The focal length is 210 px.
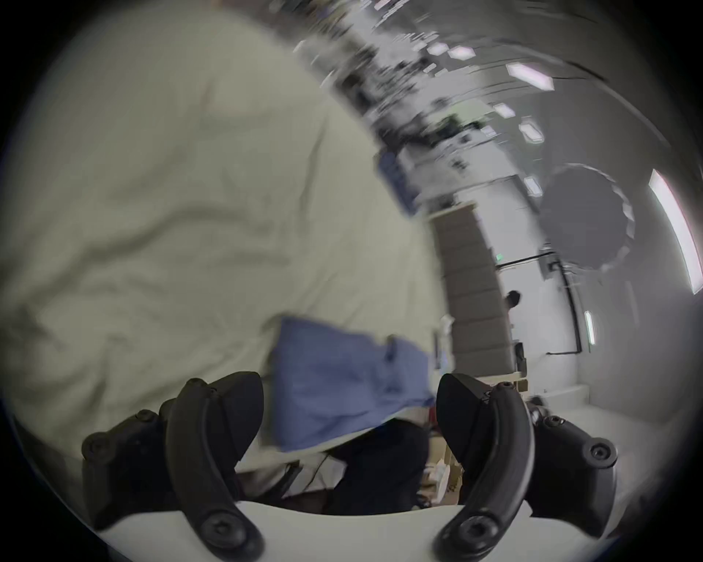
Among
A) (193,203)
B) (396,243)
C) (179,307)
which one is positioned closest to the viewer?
(179,307)

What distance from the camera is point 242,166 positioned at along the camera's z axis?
0.198m

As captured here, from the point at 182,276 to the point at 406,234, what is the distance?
2.268ft

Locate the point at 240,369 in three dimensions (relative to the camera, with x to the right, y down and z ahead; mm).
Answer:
(-98, 77, 157)

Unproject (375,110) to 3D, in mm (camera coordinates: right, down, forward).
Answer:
(384, -2694, 2532)

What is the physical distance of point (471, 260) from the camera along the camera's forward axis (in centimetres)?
113.0

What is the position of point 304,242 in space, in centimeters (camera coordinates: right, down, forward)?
(-6.2, -5.2, 26.7)

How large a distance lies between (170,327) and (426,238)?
109.1cm

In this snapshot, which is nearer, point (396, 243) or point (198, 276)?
point (198, 276)

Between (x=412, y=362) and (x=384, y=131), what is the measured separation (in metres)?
2.685

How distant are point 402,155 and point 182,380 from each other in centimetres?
285.0

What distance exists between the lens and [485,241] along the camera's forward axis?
111.5 cm

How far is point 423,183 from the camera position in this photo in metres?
2.968

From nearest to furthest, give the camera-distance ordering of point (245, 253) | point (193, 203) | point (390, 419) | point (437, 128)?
point (193, 203) < point (245, 253) < point (390, 419) < point (437, 128)

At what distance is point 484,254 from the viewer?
1.094 metres

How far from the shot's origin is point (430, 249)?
1069 mm

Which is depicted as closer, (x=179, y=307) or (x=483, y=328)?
(x=179, y=307)

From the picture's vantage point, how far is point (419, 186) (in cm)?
299.9

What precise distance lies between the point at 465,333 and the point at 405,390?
0.844 metres

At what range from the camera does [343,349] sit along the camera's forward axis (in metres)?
0.268

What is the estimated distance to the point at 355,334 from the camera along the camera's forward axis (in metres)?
0.298

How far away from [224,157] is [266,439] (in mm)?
309

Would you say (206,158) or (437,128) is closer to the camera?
(206,158)
